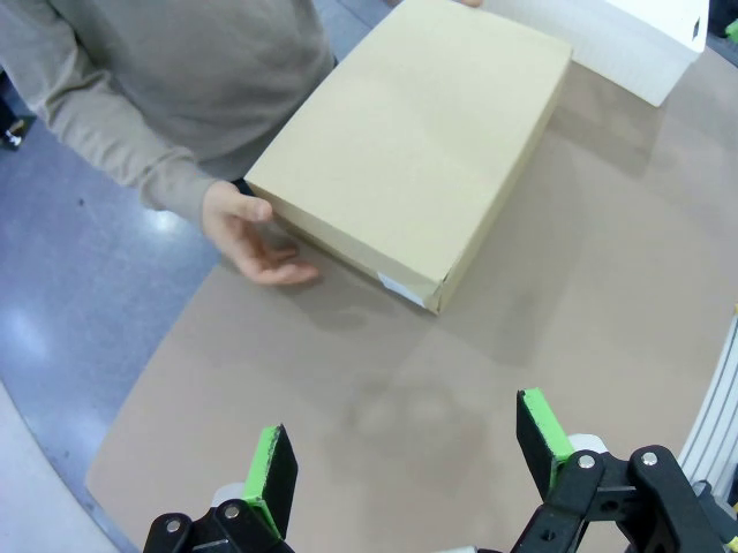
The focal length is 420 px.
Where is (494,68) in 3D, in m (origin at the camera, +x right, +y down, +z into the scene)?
(0.131, -0.231, 0.396)

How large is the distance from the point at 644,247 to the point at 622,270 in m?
0.049

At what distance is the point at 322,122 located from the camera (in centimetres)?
40.0

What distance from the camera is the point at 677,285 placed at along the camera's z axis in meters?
0.424

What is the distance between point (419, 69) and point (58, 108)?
16.91 inches

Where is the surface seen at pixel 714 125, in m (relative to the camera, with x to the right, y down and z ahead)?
(0.552, -0.256, 0.476)

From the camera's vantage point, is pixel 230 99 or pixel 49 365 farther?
pixel 49 365

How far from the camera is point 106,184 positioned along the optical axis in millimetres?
1726

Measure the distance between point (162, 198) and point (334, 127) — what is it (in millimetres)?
200

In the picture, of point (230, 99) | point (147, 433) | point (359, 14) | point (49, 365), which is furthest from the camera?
point (359, 14)

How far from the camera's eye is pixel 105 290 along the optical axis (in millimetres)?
1561

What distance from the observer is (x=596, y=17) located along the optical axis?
42.5cm

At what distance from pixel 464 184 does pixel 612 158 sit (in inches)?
11.02

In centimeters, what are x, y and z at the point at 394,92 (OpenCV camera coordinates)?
(2.4, -19.7, 40.1)

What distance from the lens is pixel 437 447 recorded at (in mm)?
415

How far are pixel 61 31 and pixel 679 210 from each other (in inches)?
32.07

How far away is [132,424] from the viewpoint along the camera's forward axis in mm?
462

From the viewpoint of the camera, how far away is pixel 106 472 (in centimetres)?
44.7

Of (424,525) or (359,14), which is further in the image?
(359,14)

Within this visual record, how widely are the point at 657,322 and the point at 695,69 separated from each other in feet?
1.624

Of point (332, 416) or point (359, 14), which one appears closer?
point (332, 416)

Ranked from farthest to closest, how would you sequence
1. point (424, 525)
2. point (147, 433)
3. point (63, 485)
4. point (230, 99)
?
point (63, 485) → point (230, 99) → point (147, 433) → point (424, 525)

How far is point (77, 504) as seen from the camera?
52.08 inches
